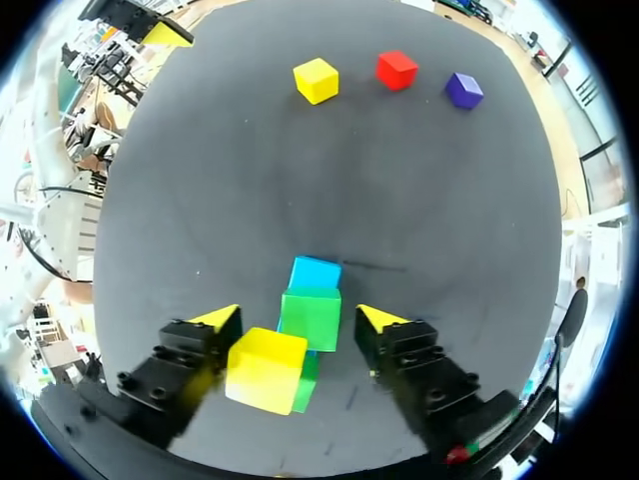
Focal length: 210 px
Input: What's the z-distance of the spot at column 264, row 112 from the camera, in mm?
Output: It's roughly 180 millimeters from the lens.
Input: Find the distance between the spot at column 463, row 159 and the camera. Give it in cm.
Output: The camera is 15.1 centimeters from the spot at column 463, row 159.
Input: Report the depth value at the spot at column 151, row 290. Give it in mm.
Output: It's roughly 178 millimeters from the lens.
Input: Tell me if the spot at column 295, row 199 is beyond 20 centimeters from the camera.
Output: No.
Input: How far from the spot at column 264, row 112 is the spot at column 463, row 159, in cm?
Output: I'd say 20.0 centimeters.
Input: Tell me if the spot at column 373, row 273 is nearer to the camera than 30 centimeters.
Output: Yes.
